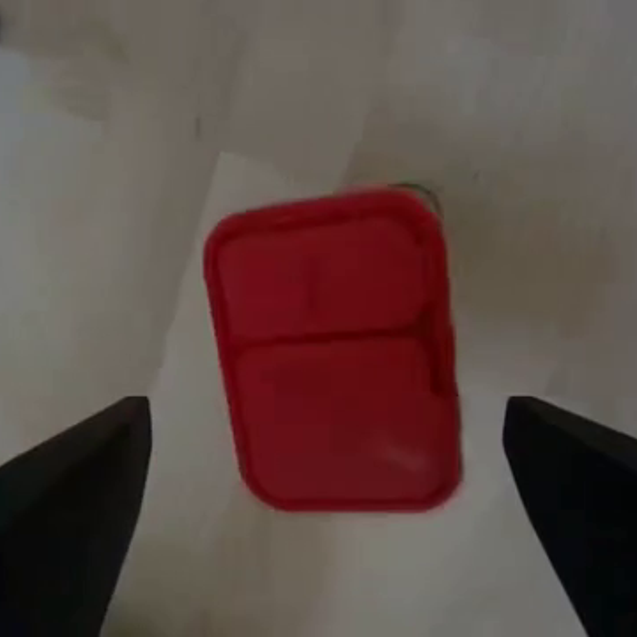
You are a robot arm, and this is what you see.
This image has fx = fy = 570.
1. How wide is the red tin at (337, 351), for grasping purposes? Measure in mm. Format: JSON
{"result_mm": 48}
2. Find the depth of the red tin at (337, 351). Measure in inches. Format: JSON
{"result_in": 4.5}
